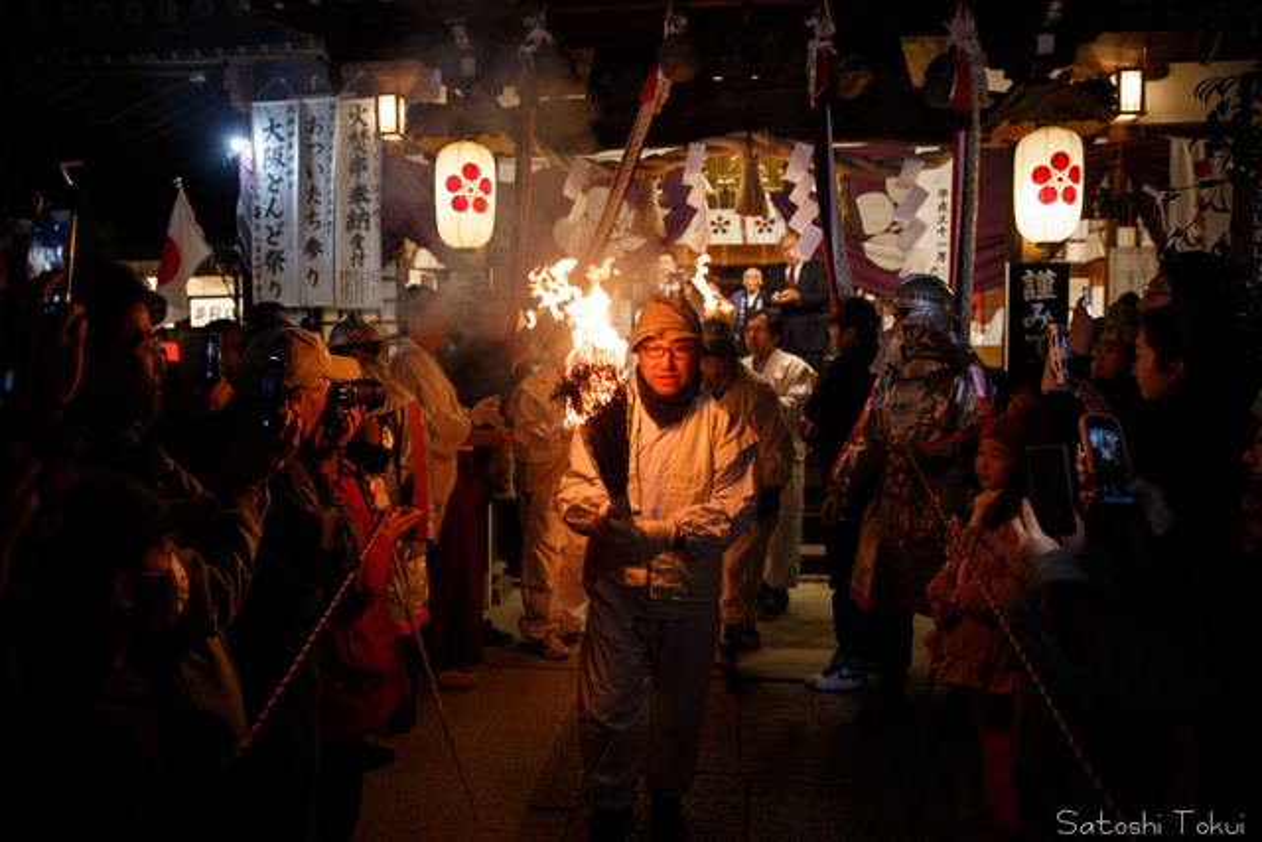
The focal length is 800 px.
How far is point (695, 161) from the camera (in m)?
7.621
